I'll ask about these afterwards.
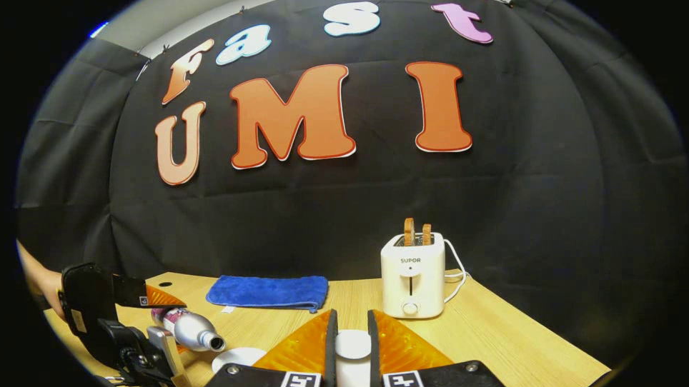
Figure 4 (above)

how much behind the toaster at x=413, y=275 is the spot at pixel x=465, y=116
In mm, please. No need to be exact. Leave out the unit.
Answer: 155
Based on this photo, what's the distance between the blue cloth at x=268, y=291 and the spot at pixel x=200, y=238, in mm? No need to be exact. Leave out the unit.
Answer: 333
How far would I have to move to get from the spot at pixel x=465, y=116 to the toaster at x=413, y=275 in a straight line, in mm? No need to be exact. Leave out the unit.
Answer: 467
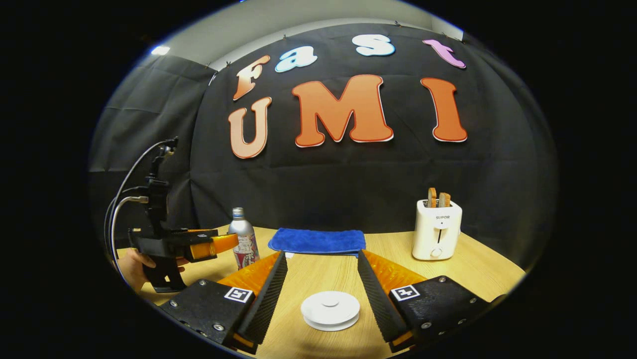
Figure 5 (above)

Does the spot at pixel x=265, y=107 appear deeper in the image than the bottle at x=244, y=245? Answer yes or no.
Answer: yes
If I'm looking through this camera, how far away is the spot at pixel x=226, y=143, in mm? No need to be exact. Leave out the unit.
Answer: 711
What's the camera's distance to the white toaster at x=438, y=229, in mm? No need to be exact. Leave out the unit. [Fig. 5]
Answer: 282
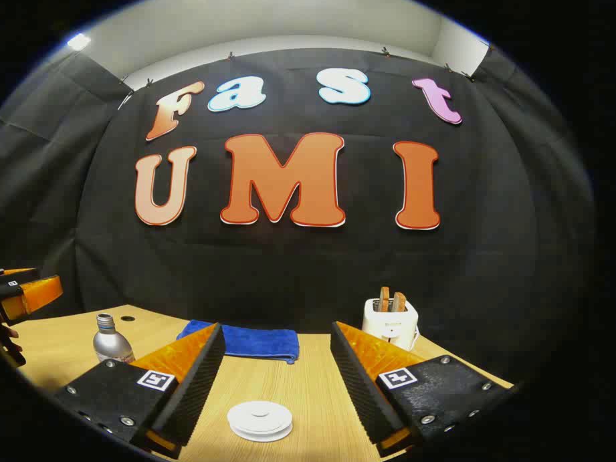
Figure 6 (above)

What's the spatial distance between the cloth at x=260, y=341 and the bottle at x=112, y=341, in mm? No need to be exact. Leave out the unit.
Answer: 418
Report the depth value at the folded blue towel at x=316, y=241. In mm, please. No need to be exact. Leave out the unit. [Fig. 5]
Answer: 521
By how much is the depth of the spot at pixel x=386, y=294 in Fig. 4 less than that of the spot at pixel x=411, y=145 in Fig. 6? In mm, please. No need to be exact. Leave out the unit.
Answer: 176
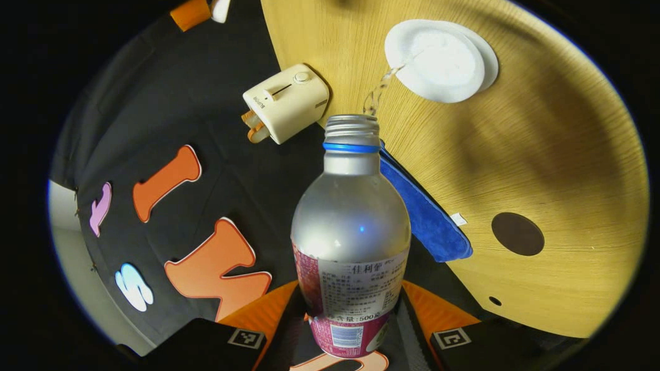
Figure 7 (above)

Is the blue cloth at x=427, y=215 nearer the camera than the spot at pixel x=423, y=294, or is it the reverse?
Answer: spot at pixel x=423, y=294
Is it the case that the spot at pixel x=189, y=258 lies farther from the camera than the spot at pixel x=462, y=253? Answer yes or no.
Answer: yes
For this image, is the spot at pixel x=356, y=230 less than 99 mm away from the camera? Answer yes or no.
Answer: yes
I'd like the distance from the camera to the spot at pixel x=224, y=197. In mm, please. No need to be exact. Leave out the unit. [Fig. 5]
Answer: 763
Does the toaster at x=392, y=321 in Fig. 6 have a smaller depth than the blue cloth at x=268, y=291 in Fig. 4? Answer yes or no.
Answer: yes
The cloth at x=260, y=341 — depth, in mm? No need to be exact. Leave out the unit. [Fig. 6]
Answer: 505
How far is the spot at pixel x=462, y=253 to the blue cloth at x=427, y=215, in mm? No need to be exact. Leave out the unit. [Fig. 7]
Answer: 128
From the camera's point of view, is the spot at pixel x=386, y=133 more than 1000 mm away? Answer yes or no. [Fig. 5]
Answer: no
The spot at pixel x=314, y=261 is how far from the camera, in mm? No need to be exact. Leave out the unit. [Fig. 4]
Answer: 610
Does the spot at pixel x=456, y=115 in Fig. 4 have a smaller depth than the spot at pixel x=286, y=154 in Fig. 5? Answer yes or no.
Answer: yes
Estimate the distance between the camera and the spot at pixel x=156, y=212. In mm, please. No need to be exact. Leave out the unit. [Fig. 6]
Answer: 594
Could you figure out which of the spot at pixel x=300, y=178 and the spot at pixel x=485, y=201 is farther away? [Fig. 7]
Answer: spot at pixel x=300, y=178
